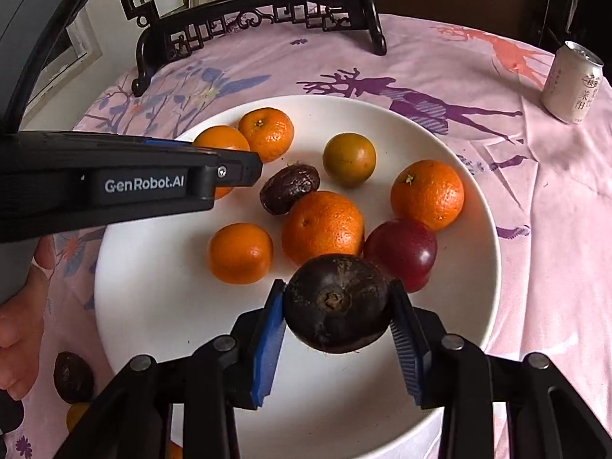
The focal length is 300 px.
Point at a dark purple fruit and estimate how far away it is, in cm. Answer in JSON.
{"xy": [334, 298], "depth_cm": 10.1}
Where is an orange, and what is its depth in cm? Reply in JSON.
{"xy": [428, 192], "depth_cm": 15.6}
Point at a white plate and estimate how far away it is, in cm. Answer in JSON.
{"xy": [332, 411], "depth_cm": 12.3}
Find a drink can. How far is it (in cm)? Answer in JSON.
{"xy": [572, 83], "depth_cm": 22.4}
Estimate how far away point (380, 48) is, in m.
0.34
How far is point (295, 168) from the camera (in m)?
0.18
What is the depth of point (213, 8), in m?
0.33
